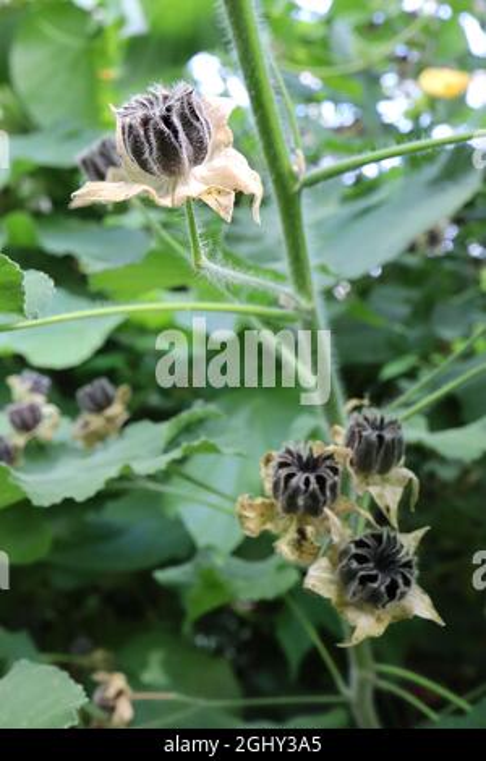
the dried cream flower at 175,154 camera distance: 31cm
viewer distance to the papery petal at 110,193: 31cm
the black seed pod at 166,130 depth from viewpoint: 30cm
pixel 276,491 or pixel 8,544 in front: pixel 276,491
